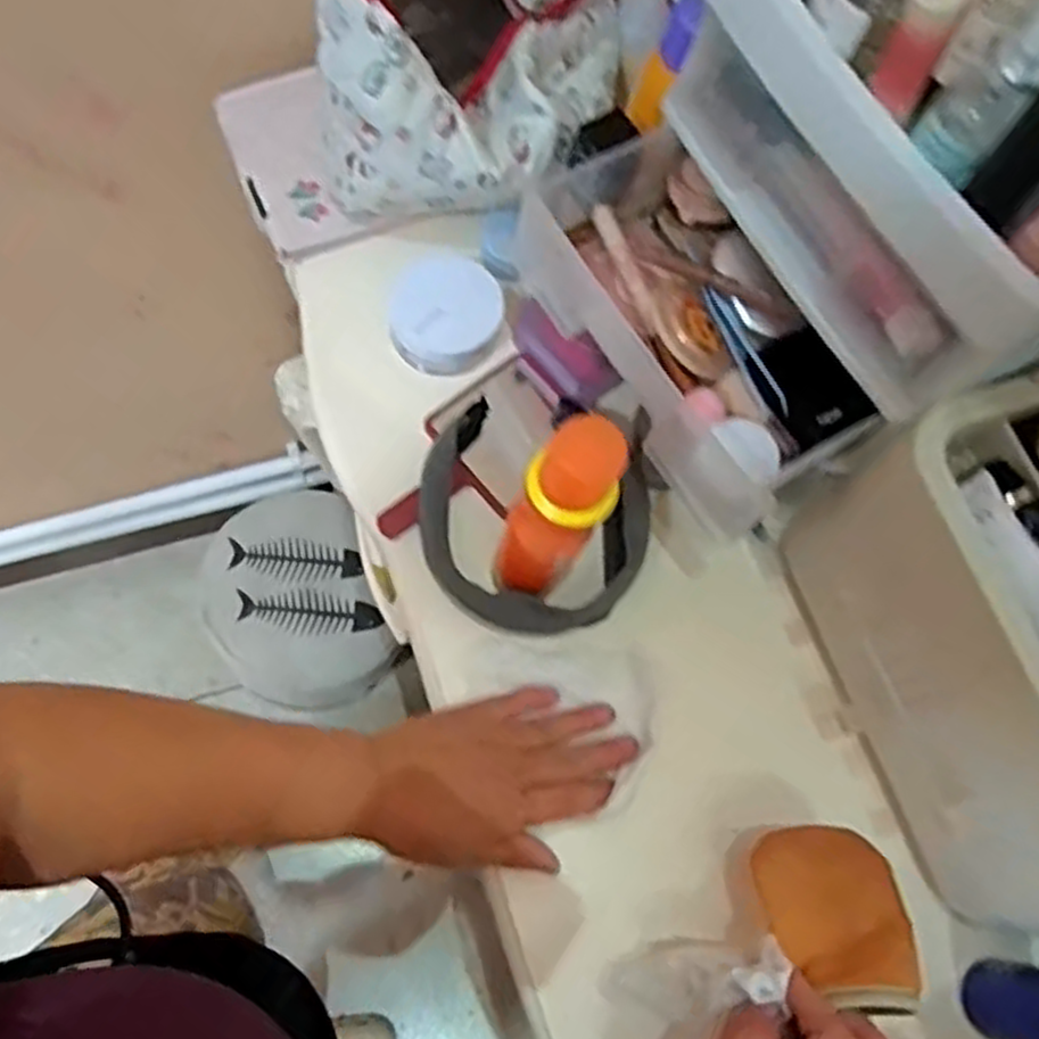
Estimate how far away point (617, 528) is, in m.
0.502
